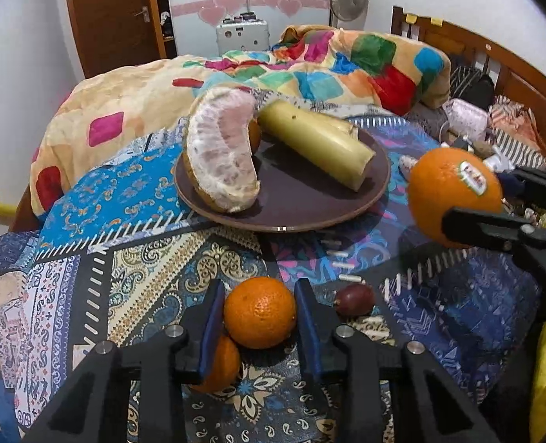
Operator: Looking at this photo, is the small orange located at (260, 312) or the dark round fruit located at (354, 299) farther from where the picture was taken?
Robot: the dark round fruit
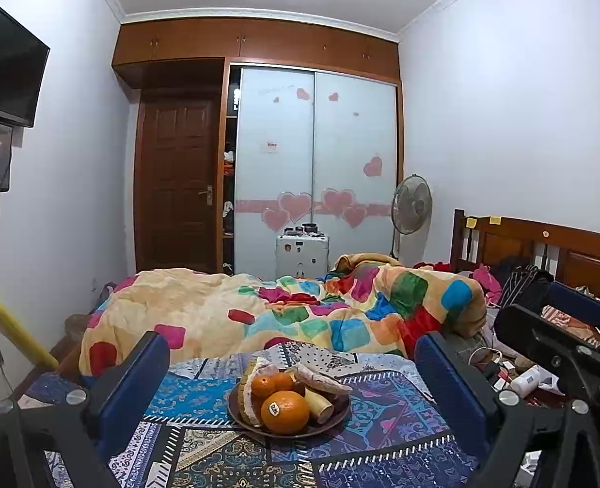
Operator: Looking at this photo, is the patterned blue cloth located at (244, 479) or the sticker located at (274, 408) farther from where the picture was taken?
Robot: the sticker
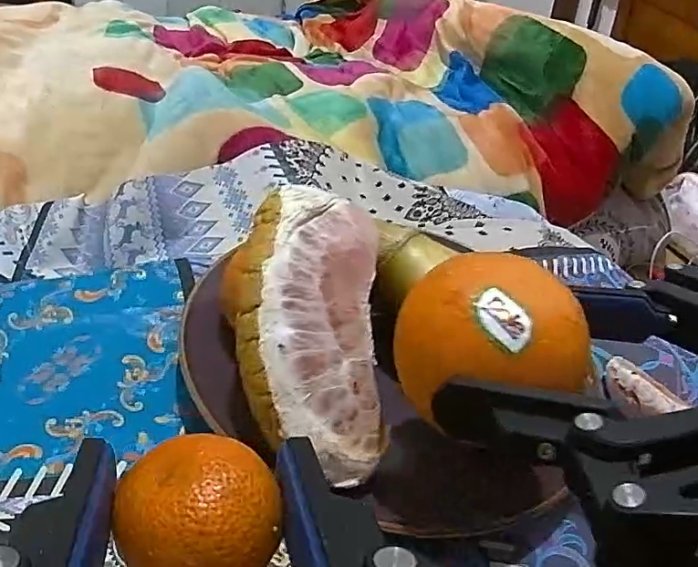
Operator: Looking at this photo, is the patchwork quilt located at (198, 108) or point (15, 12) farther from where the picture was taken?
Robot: point (15, 12)
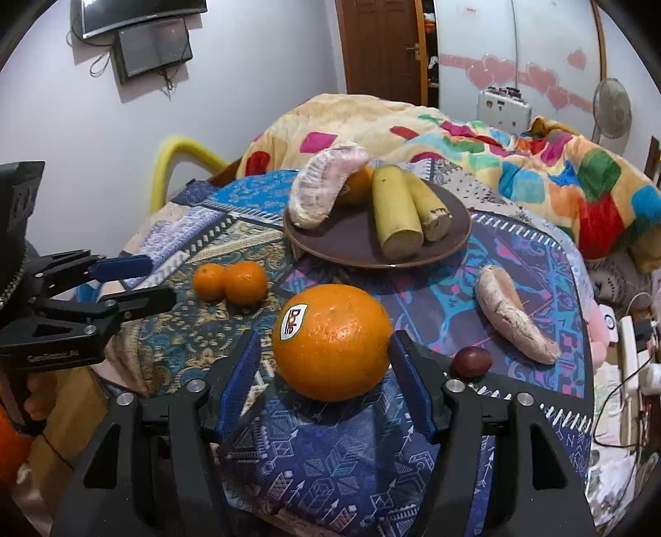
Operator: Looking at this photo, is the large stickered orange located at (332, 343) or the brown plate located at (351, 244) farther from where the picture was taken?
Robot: the brown plate
